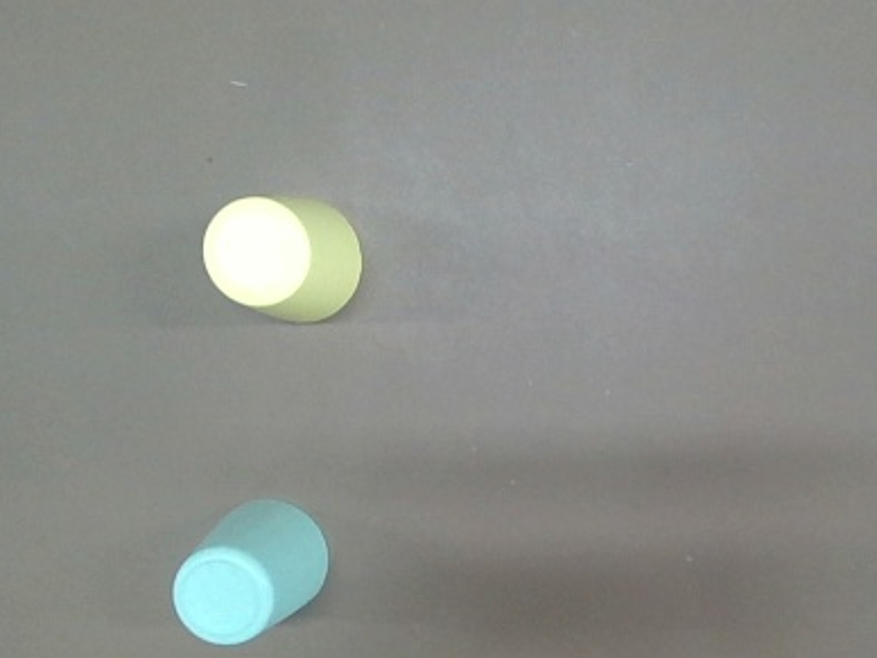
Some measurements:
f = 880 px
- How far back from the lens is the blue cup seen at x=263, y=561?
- Approx. 48.6 centimetres
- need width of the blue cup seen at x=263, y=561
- Approx. 6.4 centimetres
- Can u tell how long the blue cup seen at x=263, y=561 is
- Approx. 9.7 centimetres
